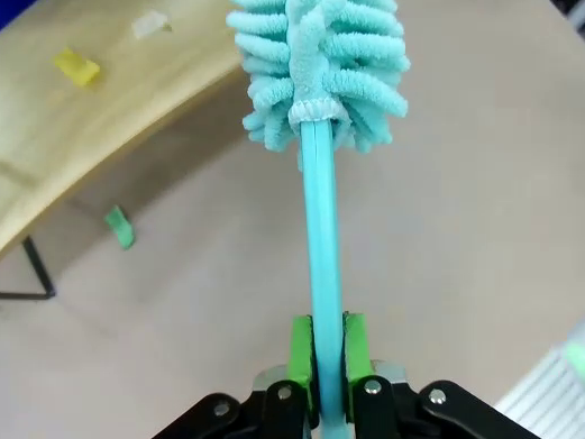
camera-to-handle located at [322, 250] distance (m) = 0.130
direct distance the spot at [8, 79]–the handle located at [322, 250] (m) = 0.324
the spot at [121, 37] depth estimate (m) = 0.283
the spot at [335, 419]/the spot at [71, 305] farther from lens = spot at [71, 305]
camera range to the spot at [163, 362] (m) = 0.396
